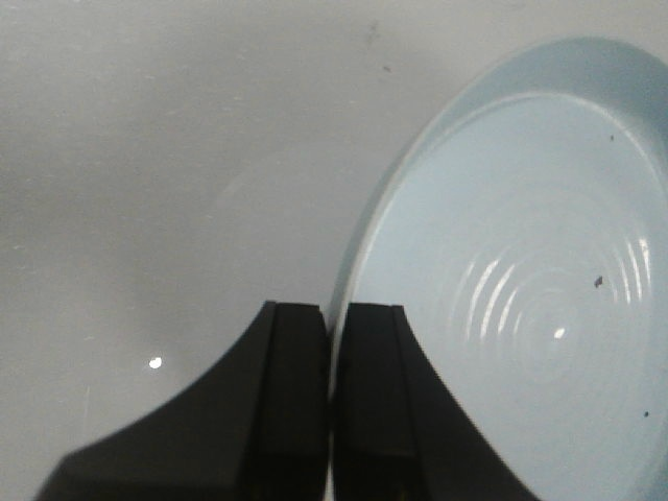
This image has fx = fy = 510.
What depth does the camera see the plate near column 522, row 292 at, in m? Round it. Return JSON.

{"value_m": 0.16}

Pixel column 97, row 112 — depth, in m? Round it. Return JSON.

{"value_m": 0.19}

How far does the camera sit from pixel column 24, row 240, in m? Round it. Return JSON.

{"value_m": 0.18}

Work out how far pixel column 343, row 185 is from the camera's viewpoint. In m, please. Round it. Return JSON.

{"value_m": 0.23}

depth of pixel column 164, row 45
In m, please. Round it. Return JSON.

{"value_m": 0.20}

